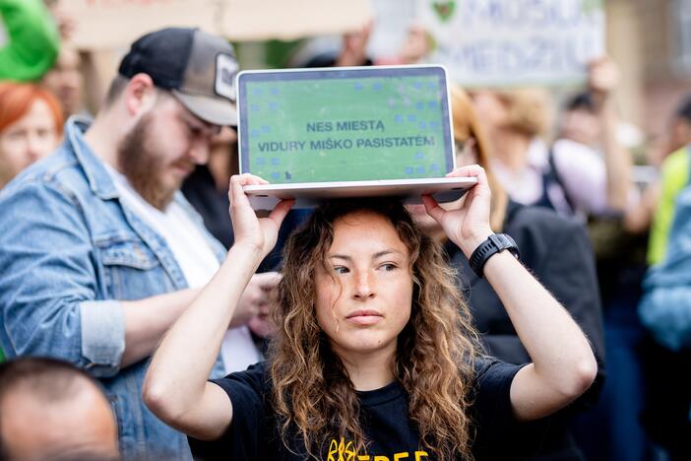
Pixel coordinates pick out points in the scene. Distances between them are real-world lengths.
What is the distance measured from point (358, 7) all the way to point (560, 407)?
7.65 feet

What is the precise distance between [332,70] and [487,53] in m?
2.71

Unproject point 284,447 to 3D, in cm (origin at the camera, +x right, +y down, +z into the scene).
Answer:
(-15, 55, 256)

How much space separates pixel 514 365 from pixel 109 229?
1.28 meters

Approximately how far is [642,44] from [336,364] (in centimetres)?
2169

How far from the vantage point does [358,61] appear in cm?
480

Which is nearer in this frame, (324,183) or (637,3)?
(324,183)

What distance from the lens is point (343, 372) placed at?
8.88 feet

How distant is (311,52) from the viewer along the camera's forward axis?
232 inches

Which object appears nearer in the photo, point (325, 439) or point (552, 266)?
point (325, 439)

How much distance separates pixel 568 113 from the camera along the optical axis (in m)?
6.89

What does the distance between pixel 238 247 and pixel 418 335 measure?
567 mm

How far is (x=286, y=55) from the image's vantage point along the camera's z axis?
7629 mm

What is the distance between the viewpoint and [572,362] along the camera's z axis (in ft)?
8.19

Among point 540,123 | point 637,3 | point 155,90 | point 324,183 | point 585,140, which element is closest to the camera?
point 324,183

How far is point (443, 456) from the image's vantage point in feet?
8.39

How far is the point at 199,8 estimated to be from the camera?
425cm

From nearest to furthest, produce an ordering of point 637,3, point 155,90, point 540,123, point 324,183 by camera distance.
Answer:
point 324,183 → point 155,90 → point 540,123 → point 637,3

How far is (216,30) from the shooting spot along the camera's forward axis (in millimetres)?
4242

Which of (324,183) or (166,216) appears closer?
(324,183)

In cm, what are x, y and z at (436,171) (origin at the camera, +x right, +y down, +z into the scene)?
(24, -15, 262)

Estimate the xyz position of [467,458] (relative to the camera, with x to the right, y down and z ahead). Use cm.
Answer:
(31, 58, 258)

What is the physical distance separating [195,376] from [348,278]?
1.61ft
